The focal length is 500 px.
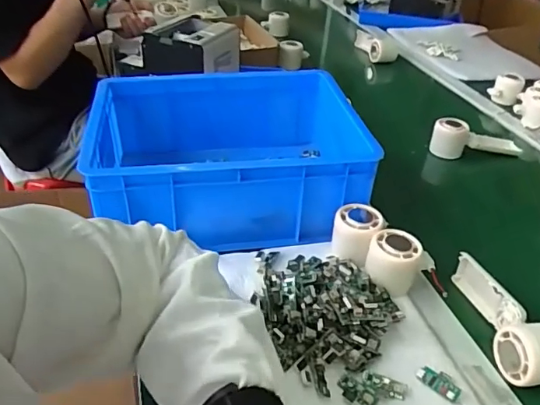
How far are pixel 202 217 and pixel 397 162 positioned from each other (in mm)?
450

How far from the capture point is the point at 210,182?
548 mm

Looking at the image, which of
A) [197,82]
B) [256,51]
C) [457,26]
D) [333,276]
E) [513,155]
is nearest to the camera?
[333,276]

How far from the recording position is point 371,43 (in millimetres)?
1278

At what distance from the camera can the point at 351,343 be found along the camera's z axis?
475mm

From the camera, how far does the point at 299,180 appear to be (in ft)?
1.860

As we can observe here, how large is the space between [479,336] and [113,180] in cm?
41.9

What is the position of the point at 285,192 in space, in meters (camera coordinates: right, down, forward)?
(0.018, -0.011, 0.578)

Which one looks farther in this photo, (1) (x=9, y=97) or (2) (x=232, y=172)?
(1) (x=9, y=97)

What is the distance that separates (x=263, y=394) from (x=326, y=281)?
222 mm

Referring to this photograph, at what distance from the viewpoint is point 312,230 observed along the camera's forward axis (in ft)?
2.024

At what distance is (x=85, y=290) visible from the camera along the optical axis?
1.059 ft

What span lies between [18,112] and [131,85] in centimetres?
57.1

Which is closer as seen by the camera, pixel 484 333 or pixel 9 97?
pixel 484 333

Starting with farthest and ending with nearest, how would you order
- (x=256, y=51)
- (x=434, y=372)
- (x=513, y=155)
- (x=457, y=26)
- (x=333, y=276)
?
(x=457, y=26) > (x=256, y=51) > (x=513, y=155) > (x=333, y=276) > (x=434, y=372)

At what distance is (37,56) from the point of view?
3.180ft

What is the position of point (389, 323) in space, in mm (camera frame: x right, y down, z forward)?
(117, 118, 489)

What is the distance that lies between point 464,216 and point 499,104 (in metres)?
0.305

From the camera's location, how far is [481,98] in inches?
42.91

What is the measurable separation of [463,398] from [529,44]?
163.6 centimetres

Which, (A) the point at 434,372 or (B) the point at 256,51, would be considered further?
(B) the point at 256,51

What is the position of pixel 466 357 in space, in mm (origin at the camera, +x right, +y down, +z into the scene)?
(198, 155, 505)

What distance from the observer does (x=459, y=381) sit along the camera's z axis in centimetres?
46.7
